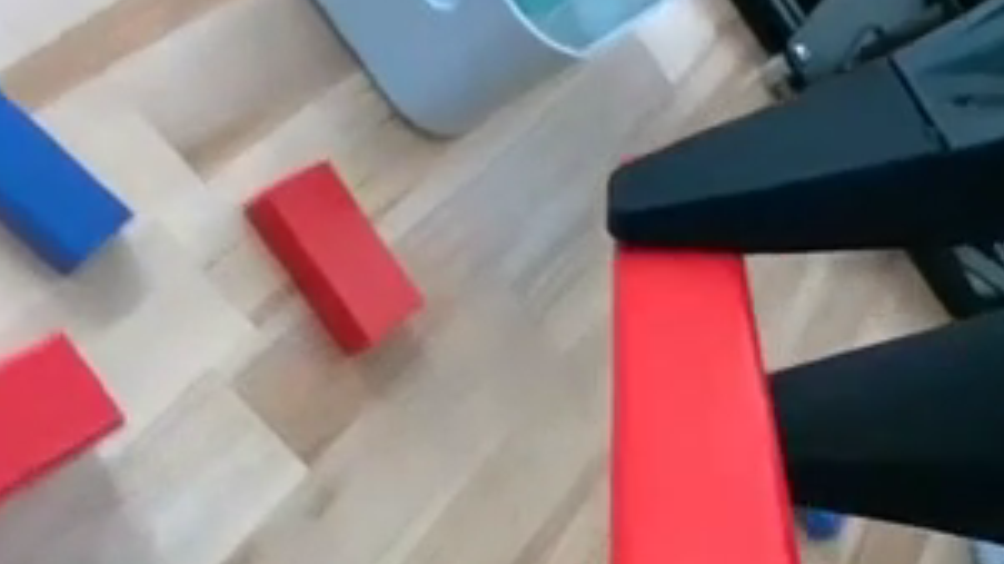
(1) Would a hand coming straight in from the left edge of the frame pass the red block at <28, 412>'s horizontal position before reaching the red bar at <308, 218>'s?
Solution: yes
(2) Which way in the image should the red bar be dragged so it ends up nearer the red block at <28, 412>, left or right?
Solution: left
